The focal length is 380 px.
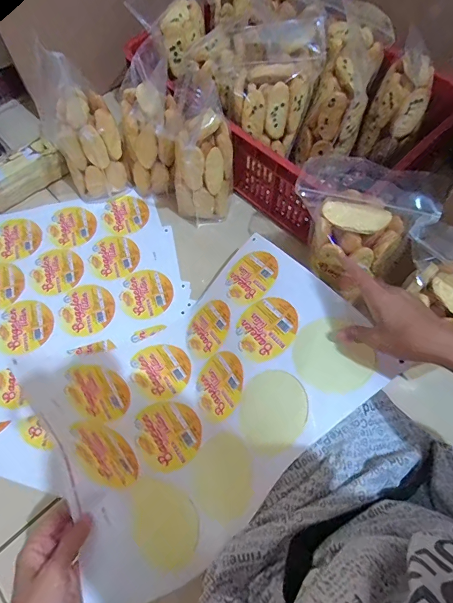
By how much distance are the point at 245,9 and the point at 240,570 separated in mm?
960

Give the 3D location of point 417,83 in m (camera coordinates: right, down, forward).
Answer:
(0.326, -0.372, 0.646)

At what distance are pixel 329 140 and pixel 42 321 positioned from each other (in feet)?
2.010

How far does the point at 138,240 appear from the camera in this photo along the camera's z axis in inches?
28.56

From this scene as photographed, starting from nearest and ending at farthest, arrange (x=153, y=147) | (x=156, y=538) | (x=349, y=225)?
(x=156, y=538) < (x=349, y=225) < (x=153, y=147)

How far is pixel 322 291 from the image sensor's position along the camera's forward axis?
51.3 centimetres

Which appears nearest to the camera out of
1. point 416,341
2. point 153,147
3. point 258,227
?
point 416,341

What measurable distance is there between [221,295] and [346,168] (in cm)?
26.3

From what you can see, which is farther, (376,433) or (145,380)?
(145,380)

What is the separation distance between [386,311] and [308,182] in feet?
0.909

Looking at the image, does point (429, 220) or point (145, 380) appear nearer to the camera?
point (429, 220)

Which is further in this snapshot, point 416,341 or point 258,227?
point 258,227

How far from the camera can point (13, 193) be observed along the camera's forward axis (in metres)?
0.723

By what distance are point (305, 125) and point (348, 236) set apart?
1.046ft

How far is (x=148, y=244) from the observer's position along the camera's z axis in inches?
28.47

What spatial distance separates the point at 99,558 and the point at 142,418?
178mm

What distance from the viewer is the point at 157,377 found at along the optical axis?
0.586 meters

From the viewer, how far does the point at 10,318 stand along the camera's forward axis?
64.4 cm

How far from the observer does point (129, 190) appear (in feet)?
2.557

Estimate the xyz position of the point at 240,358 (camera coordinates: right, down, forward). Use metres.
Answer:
(0.019, 0.079, 0.521)

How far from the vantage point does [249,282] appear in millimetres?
588

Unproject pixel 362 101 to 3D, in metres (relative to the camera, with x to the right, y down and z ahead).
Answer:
(0.227, -0.334, 0.635)

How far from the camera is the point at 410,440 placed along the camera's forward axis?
1.627 ft
